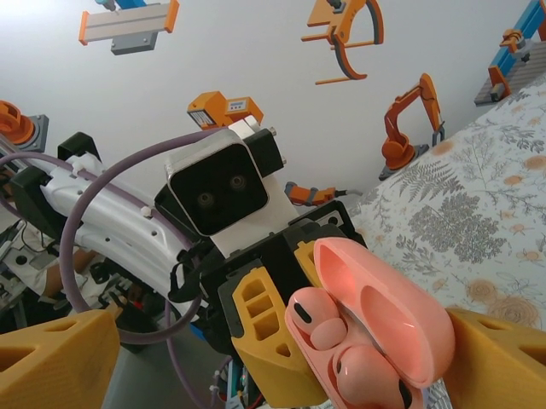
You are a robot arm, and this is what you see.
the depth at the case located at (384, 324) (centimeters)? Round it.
9

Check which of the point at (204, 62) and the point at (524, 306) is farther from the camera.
point at (204, 62)

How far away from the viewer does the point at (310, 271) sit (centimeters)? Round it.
15

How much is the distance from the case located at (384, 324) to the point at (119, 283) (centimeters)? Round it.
128

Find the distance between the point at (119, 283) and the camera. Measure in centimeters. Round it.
120

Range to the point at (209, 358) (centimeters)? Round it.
61

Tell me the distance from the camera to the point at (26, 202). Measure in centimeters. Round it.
37

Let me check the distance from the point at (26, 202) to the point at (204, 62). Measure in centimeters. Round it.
40

